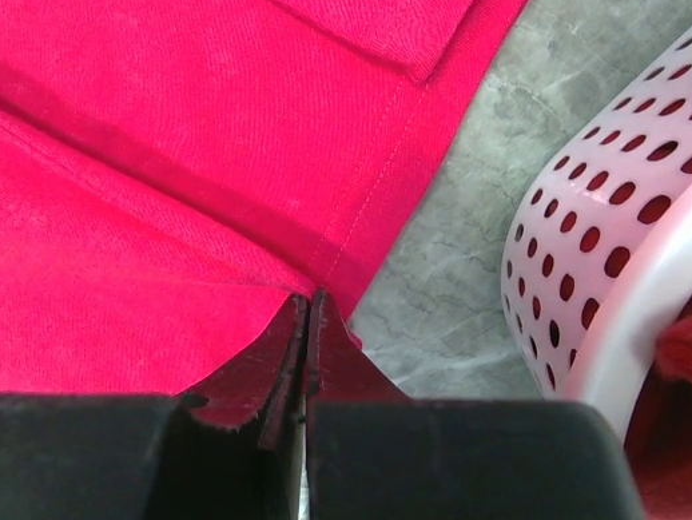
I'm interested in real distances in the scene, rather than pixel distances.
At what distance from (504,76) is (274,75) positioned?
0.222 feet

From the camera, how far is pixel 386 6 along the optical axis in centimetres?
13.6

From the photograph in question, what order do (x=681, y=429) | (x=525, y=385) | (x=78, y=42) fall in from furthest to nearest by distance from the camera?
(x=525, y=385) → (x=78, y=42) → (x=681, y=429)

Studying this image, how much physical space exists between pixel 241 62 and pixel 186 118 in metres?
0.022

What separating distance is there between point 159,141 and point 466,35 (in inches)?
3.60

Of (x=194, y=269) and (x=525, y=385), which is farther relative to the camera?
(x=525, y=385)

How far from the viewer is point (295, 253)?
0.159 metres

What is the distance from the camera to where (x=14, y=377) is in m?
0.154

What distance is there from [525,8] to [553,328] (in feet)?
0.298

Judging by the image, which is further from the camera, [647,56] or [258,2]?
[647,56]

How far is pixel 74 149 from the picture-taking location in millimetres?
142

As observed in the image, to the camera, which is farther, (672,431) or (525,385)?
(525,385)

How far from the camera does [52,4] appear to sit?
129 mm

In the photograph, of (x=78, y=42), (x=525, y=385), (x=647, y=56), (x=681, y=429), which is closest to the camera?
(x=681, y=429)

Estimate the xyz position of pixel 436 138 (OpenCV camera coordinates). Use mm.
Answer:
(27, -36, 156)

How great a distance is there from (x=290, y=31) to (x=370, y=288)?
0.082m

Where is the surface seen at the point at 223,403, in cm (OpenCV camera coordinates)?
(-1.7, 2.0, 7.4)

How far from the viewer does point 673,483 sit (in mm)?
83

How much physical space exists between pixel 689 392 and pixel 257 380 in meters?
0.067

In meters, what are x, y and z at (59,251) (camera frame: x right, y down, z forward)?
(-0.081, -0.002, 0.145)

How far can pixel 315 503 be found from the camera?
30 mm

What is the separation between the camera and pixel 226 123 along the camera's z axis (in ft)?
0.476

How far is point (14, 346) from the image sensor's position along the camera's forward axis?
0.152 m
